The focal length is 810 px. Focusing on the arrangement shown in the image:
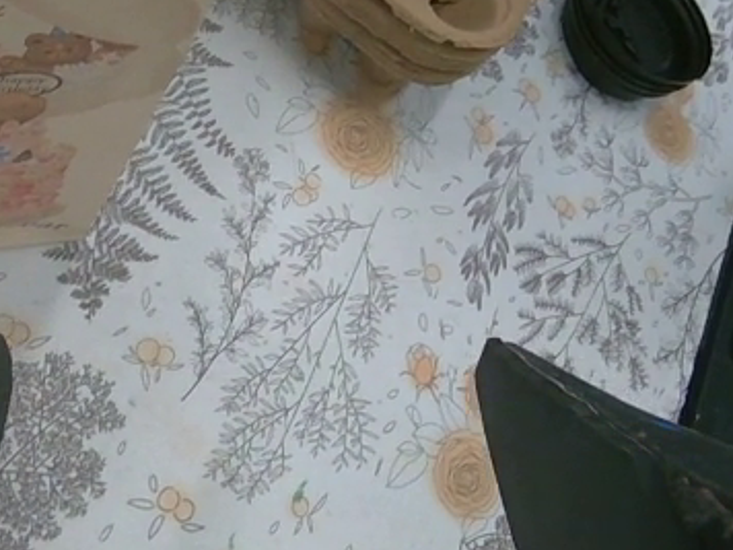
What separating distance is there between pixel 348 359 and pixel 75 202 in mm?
151

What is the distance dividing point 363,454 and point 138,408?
105 millimetres

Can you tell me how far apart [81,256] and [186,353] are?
60mm

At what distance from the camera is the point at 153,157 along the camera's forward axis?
0.349m

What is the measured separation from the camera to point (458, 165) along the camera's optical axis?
43.3 cm

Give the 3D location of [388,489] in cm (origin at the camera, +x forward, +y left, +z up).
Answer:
(37.0, -0.9, -9.6)

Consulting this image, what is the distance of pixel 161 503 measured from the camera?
318 millimetres

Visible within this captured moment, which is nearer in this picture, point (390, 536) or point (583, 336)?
point (390, 536)

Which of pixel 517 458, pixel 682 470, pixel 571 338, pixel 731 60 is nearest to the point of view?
pixel 682 470

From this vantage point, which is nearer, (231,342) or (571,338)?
(231,342)

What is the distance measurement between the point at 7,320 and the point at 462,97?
265 millimetres

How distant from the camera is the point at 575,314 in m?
0.450

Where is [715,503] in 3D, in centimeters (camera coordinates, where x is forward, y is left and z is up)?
(8.1, -3.3, -2.2)

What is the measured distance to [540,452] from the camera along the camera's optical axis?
12.5 cm

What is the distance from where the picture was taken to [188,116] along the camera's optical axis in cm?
36.2

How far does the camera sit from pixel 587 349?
448 millimetres

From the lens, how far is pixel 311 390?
14.26 inches

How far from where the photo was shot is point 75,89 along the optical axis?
19.4cm

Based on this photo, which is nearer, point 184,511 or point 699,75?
point 184,511

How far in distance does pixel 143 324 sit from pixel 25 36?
182 millimetres

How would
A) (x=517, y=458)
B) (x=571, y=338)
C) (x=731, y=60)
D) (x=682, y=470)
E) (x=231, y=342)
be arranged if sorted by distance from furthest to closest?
1. (x=731, y=60)
2. (x=571, y=338)
3. (x=231, y=342)
4. (x=517, y=458)
5. (x=682, y=470)

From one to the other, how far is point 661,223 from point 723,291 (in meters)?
0.059

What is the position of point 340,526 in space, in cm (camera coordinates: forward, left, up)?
(35.5, 1.2, -10.9)
